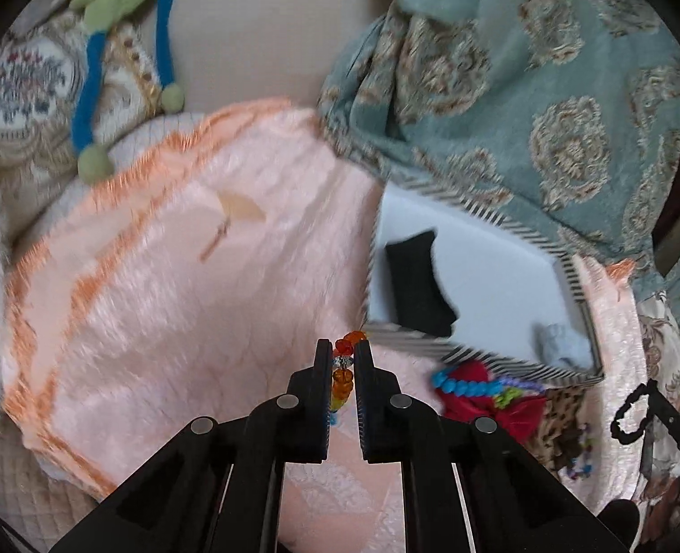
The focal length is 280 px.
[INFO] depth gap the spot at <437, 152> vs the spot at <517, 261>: 3.0 in
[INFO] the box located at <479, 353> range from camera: 7.8 in
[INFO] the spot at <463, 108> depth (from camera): 14.4 in
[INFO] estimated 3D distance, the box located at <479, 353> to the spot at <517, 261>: 8.8 in
